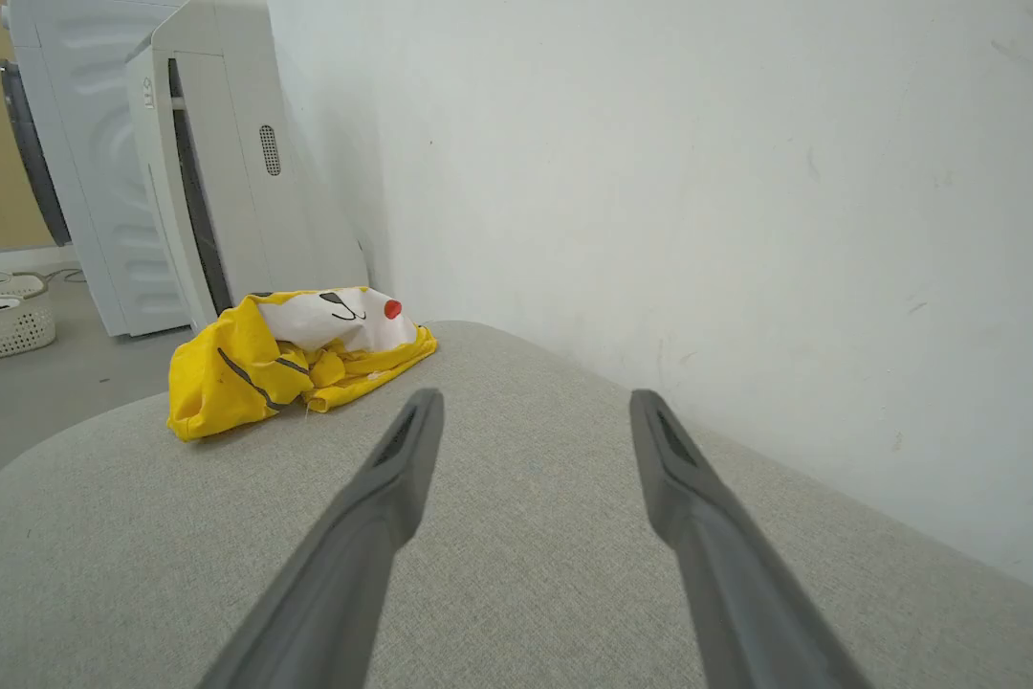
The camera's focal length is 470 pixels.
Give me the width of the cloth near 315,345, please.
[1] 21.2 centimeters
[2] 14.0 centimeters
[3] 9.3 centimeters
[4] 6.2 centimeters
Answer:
3
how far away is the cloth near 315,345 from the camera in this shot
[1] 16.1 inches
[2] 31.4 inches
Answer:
1
